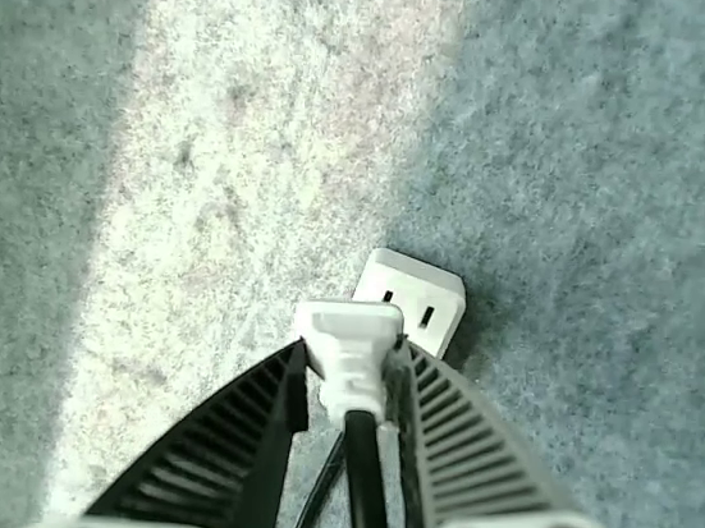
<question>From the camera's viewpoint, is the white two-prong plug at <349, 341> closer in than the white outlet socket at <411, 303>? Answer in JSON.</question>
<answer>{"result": true}</answer>
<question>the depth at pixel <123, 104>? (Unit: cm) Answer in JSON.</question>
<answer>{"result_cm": 17.9}</answer>
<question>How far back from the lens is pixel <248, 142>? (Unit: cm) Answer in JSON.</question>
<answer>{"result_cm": 17.5}</answer>
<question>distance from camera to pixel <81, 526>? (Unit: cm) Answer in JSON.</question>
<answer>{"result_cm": 7.6}</answer>
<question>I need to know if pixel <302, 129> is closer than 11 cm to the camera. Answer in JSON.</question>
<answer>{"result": false}</answer>
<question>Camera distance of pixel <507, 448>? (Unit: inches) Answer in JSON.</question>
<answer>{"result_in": 3.6}</answer>
